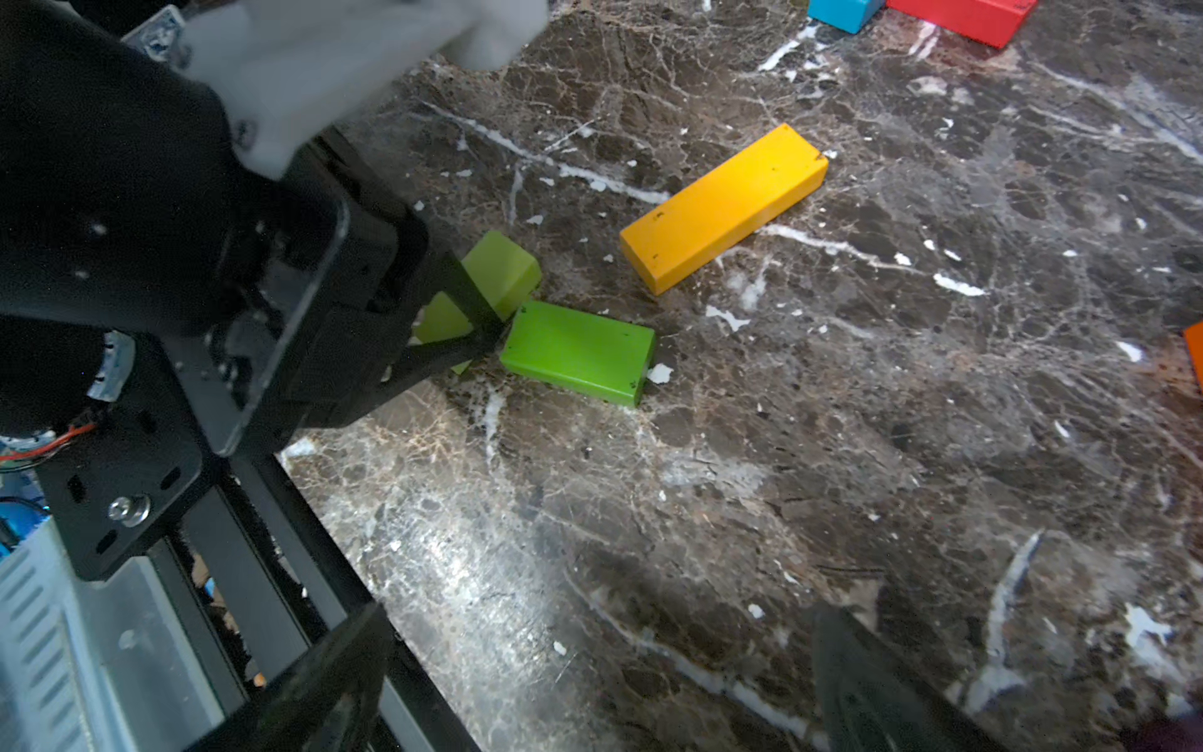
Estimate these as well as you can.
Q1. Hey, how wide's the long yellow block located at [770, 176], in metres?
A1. 0.031 metres

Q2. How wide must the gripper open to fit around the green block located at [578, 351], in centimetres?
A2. The green block located at [578, 351]: about 3.1 centimetres.

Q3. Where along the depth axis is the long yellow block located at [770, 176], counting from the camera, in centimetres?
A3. 18.4 centimetres, roughly.

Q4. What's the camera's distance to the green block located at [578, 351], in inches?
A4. Maybe 6.8 inches.

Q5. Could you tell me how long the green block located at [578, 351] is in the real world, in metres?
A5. Roughly 0.060 metres.

